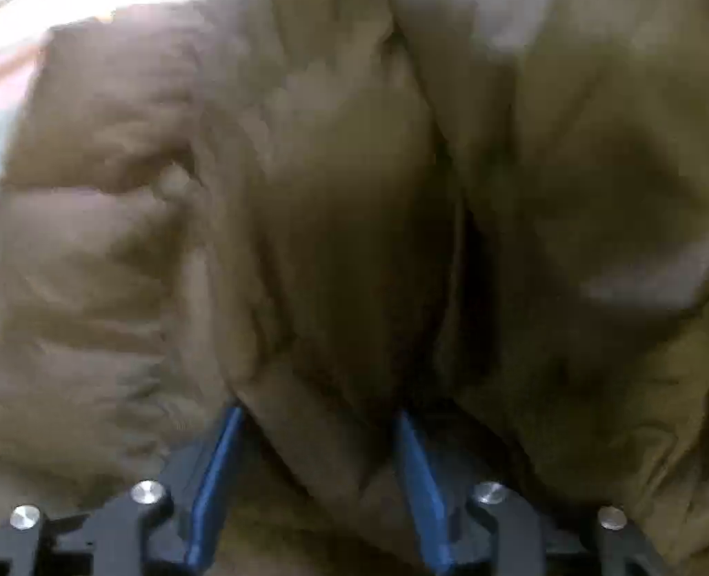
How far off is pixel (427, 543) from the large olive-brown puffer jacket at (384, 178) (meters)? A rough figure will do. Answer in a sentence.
The distance separating the large olive-brown puffer jacket at (384, 178) and pixel (427, 543) is roughly 0.08 meters.

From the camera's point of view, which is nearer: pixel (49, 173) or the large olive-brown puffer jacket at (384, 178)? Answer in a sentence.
Of pixel (49, 173) and the large olive-brown puffer jacket at (384, 178), the camera is closer to the large olive-brown puffer jacket at (384, 178).

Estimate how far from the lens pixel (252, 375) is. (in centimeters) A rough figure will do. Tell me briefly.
The z-distance from the camera to pixel (252, 375) is 11 centimeters.

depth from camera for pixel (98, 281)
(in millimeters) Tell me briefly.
Along the camera's viewing axis, pixel (98, 281) is 151 millimeters out.

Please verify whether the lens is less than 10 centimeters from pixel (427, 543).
Yes.

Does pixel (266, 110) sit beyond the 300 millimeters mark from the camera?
No.

